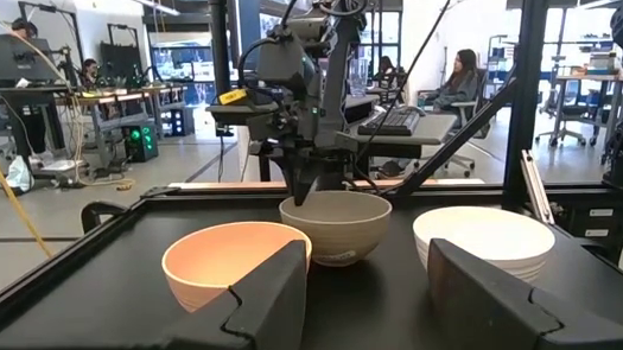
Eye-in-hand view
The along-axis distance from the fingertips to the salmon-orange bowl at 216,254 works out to 30.3 cm.
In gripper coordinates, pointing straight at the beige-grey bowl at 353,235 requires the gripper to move down.
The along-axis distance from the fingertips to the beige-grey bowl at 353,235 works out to 33.3 cm.
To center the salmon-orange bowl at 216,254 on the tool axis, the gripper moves 15.0 cm to the left and 16.8 cm down.
